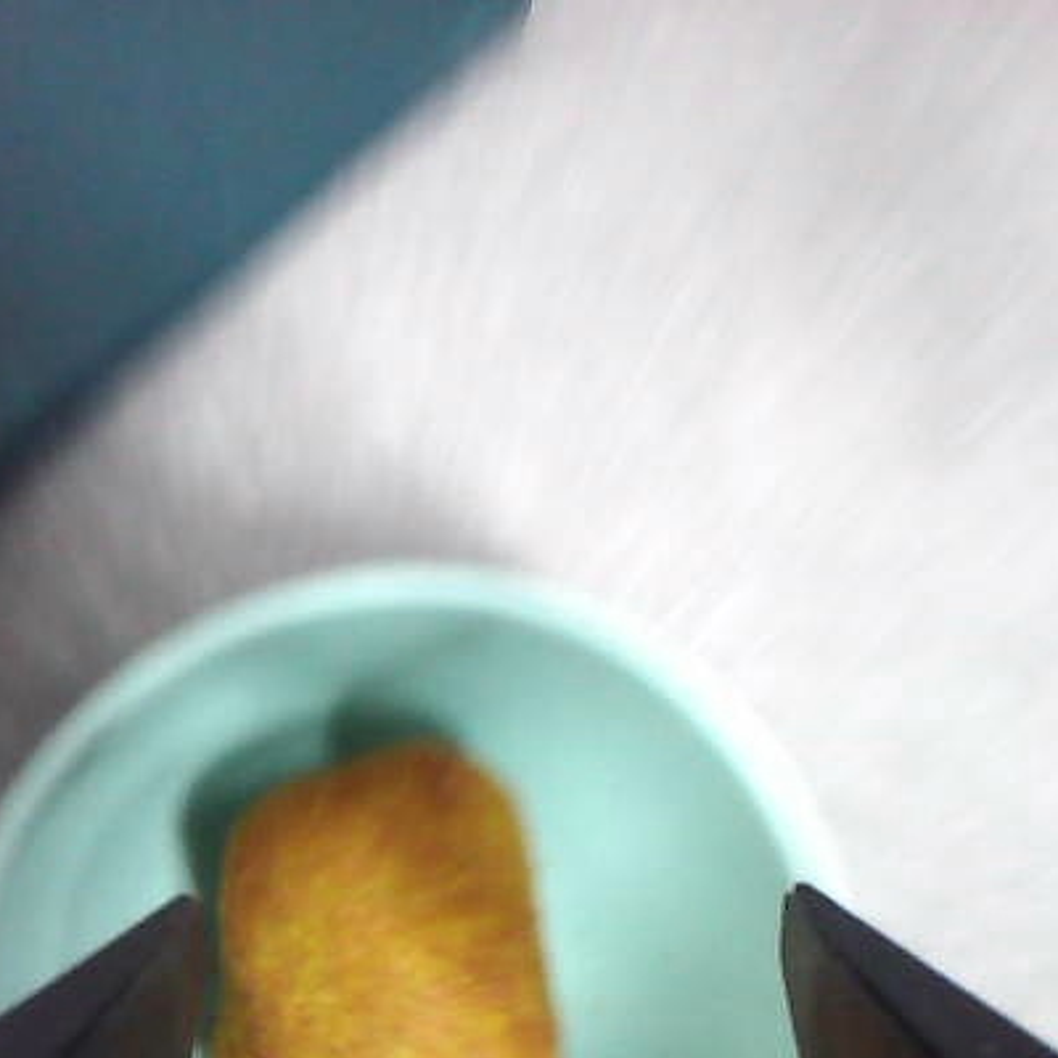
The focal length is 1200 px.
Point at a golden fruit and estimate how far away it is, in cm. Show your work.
Position in the image: (387, 979)
Edge pixels: (218, 1018), (547, 965)
Span in the image = √((547 − 218)² + (1018 − 965)²) = 333 px
Actual span ≈ 4.7 cm
Distance = focal length × actual span / span in the image = 1200 × 4.7 / 333 = 16.9 cm
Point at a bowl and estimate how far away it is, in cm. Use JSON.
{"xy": [681, 794], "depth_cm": 18.7}
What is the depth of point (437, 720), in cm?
19.9
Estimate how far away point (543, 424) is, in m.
0.225
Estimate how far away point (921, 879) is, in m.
0.231
